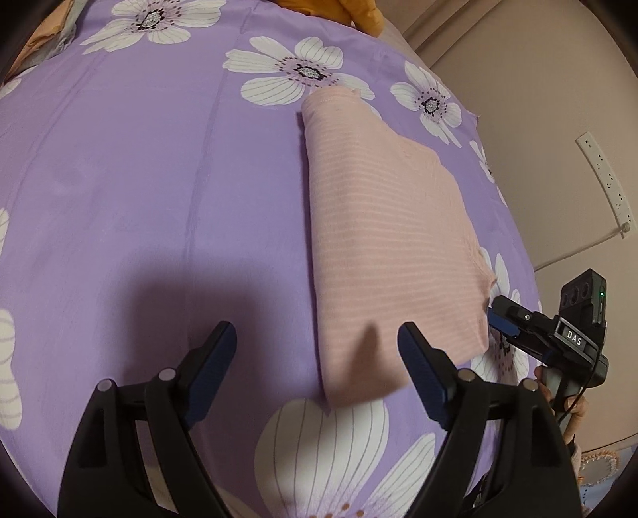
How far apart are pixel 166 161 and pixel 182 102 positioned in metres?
0.075

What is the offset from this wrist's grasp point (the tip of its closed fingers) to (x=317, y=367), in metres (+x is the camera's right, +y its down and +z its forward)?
(-0.001, 0.025, -0.003)

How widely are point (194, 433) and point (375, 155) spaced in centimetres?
20.6

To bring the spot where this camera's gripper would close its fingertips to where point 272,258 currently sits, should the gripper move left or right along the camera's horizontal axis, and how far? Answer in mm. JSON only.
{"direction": "left", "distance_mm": 27}

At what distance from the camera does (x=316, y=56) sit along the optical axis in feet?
1.012

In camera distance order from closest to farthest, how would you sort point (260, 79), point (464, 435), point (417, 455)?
point (464, 435), point (417, 455), point (260, 79)

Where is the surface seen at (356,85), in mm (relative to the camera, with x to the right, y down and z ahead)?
(60, -287, 323)

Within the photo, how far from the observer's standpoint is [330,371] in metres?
0.122

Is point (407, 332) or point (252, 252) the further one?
point (252, 252)

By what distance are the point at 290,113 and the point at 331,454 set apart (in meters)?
0.277

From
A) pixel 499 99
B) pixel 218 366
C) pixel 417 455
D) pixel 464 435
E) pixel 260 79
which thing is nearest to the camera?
pixel 464 435

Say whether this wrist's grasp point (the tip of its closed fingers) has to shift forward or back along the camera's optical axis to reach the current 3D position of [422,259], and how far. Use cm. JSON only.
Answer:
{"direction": "forward", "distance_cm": 3.3}

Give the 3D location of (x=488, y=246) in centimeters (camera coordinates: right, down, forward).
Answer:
(26.1, -2.3, 31.5)

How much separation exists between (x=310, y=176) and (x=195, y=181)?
3.08 inches

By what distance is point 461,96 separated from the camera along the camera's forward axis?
908 millimetres

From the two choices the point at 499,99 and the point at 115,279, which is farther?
the point at 499,99

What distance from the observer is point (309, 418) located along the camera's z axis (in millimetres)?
114

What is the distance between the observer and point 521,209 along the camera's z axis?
2.401 feet

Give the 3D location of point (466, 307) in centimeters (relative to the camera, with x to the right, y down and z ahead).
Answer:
(12.7, 4.0, 18.2)

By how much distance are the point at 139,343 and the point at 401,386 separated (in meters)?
0.147

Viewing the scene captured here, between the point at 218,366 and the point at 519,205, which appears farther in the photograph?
the point at 519,205

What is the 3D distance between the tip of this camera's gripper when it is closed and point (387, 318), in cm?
4.2

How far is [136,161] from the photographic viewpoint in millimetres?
116

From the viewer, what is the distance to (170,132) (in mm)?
135

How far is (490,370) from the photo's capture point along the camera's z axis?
210 mm

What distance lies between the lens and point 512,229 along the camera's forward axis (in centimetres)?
44.1

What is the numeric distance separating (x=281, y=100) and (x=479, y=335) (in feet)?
0.993
